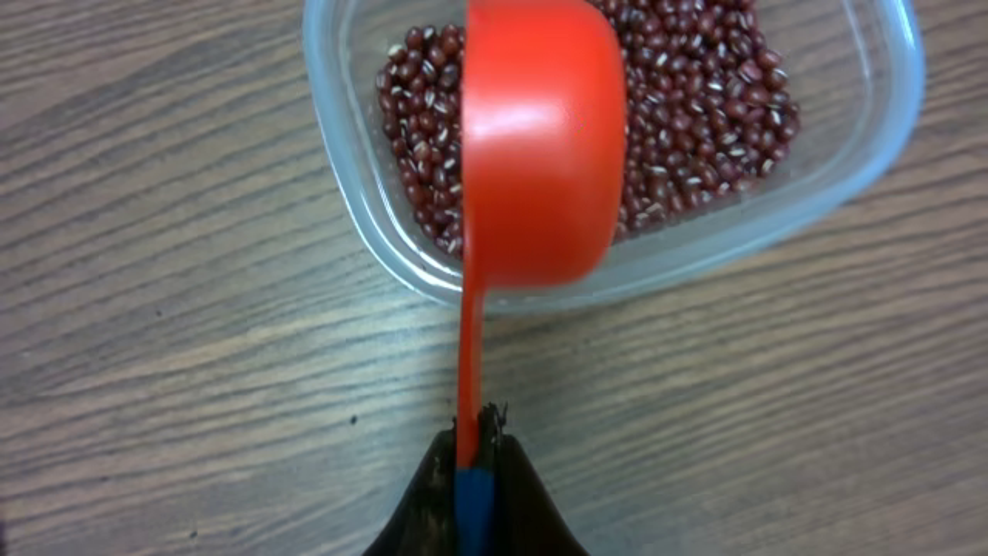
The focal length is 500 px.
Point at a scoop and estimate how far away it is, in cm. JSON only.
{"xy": [544, 67], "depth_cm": 9.1}
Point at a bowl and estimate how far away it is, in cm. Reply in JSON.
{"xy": [825, 170], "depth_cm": 14.1}
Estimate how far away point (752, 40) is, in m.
0.171
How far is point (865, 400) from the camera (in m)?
0.205
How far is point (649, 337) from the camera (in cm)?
20.3
